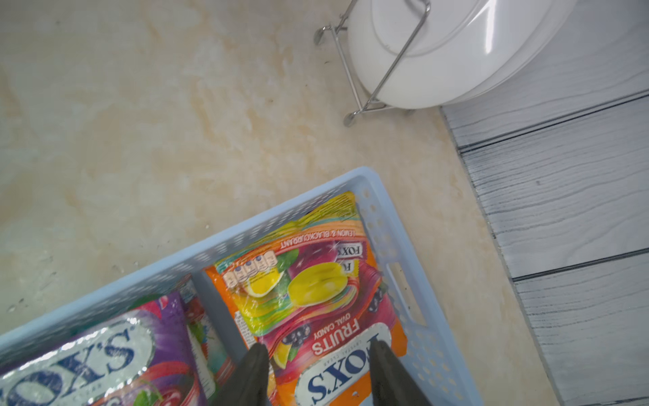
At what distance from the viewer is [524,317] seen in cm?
36.2

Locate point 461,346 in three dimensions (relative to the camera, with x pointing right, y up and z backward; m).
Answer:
(0.193, -0.166, -0.310)

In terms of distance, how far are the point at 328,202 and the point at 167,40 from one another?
0.793 feet

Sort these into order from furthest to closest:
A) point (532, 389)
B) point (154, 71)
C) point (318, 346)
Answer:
point (532, 389) → point (154, 71) → point (318, 346)

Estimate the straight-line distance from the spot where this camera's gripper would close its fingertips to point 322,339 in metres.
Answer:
0.096

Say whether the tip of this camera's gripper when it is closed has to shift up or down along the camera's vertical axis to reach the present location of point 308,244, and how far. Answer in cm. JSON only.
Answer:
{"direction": "up", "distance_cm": 2.9}

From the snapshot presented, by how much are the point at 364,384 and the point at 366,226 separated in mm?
130

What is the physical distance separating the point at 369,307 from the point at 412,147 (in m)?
0.238

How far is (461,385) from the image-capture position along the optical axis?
0.680ft

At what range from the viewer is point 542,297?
353 millimetres

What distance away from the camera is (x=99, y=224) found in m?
0.199

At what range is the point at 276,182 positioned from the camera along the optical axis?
10.23 inches

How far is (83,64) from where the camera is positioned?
21.5cm

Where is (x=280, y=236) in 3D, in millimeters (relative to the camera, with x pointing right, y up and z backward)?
(-32, -15, -182)

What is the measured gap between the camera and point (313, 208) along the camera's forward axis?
0.198 meters

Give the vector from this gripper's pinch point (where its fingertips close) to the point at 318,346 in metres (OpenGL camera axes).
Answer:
(-0.002, -0.046, -0.085)

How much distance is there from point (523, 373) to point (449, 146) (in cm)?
34.0

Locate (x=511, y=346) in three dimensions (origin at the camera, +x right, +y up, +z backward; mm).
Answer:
(290, -182, -342)

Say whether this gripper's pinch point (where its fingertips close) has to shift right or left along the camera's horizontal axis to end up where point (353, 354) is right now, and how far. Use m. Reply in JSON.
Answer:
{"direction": "right", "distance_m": 0.027}

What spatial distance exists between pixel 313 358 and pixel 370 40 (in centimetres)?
31.7

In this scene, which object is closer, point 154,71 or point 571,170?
point 154,71

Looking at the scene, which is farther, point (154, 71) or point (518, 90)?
point (518, 90)

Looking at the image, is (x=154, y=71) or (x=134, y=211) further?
(x=154, y=71)

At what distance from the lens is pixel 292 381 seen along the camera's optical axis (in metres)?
0.177

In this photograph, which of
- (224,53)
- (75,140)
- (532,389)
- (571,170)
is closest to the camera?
(75,140)

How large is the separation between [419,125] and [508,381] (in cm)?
37.4

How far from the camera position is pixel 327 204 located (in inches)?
7.87
